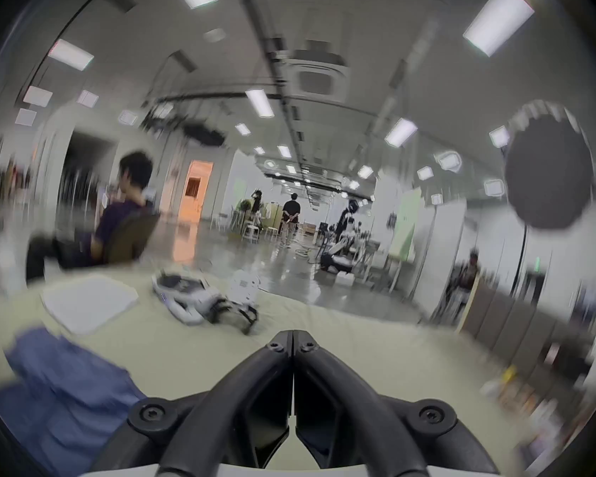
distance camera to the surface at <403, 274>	3.79 m
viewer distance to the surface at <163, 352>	0.37 m
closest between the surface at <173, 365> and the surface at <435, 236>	the surface at <173, 365>
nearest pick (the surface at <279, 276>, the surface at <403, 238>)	the surface at <279, 276>
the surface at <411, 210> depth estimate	3.66 m
